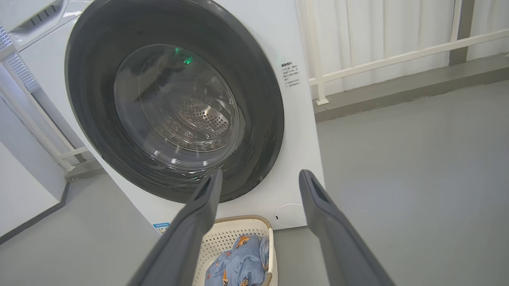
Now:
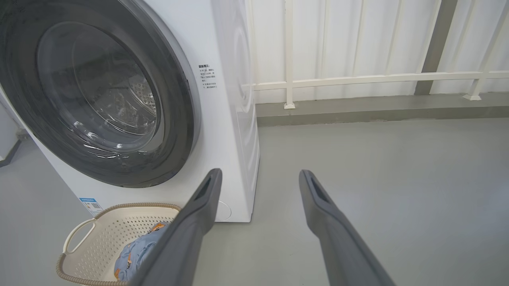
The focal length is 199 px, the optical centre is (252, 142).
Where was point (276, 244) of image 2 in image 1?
[369, 239]
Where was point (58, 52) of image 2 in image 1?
[133, 81]
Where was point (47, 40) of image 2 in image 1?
[123, 70]
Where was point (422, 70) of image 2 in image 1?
[458, 38]
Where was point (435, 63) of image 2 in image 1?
[467, 28]
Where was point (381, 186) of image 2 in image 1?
[455, 160]
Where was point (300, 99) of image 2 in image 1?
[330, 92]
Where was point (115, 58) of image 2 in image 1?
[189, 77]
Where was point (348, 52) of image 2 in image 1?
[375, 35]
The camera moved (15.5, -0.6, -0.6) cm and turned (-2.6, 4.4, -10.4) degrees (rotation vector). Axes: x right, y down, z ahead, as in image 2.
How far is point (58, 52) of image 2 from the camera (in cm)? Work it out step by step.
Same point in image 1: (133, 81)
Lens distortion: too large to triangulate
Estimated depth ≈ 40.5 cm
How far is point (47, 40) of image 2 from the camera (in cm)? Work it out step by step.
Same point in image 1: (123, 70)
Lens distortion: too large to triangulate
Estimated depth ≈ 37.9 cm
